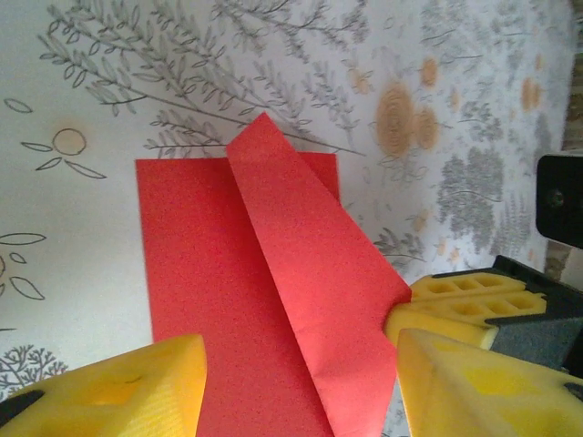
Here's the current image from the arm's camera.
1. Is the layered red paper located at (x=233, y=275) sitting left or right of the fingertips?
left
2. How far back from the lens is the layered red paper located at (x=233, y=275)? Use millimetres. Number only.
151
